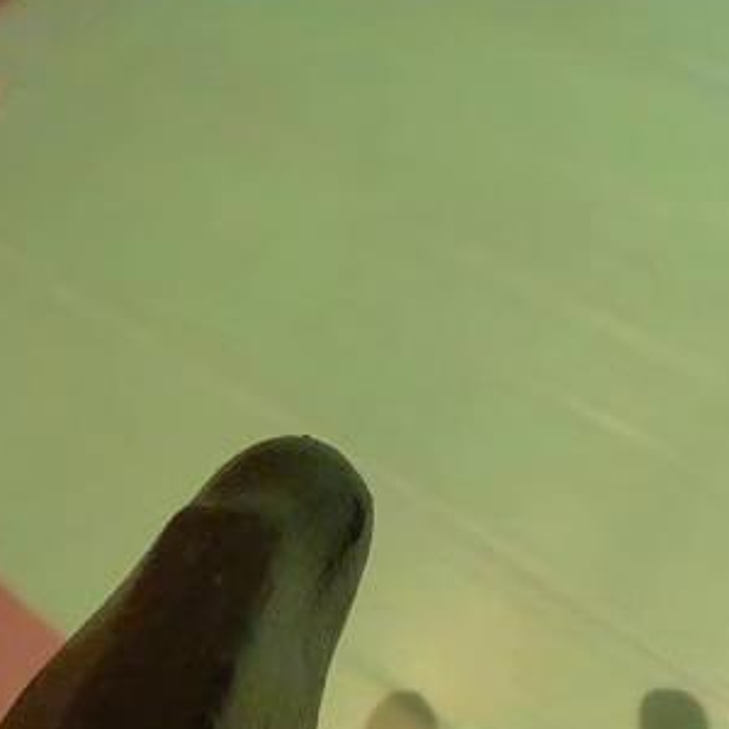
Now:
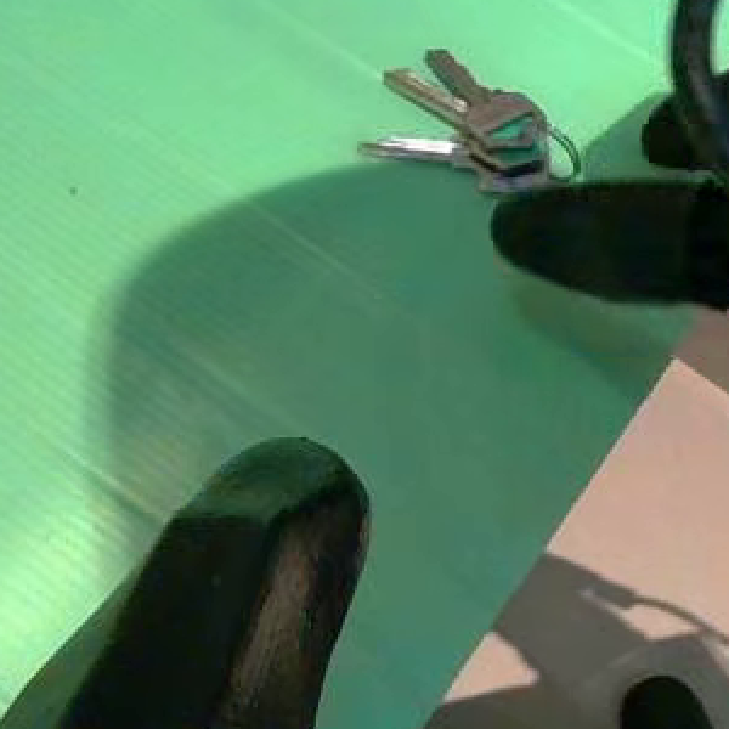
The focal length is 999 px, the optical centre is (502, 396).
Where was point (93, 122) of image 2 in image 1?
[644, 202]
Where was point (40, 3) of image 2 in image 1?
[575, 117]
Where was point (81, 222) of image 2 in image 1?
[658, 282]
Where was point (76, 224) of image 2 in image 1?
[655, 285]
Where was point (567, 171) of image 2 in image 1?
out of view
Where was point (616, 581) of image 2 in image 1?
out of view
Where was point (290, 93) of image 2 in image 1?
out of view
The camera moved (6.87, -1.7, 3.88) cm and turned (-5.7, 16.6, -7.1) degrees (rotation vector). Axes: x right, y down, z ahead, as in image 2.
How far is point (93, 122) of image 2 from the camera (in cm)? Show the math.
Same point in image 1: (644, 202)
Lens distortion: small
Without the rotation = (644, 202) rotated by (5.7, -16.6, 7.1) degrees = (383, 98)
Parallax in x = 383 − 93 = 290 px
Pixels from centre = 383 − 502 = -119 px
Depth = (focal length × move right − pixels from centre × move ahead) / parallax = (999 × 6.87 − (-119) × 3.88) / 290 = (6863.13 − (-461.72)) / 290 = 7324.85 / 290 = 25.3 cm
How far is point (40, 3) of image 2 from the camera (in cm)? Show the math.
Same point in image 1: (575, 117)
Lens distortion: small
Without the rotation = (575, 117) rotated by (5.7, -16.6, 7.1) degrees = (323, -6)
Parallax in x = 323 − 40 = 283 px
Pixels from centre = 323 − 502 = -179 px
Depth = (focal length × move right − pixels from centre × move ahead) / parallax = (999 × 6.87 − (-179) × 3.88) / 283 = (6863.13 − (-694.52)) / 283 = 7557.65 / 283 = 26.7 cm
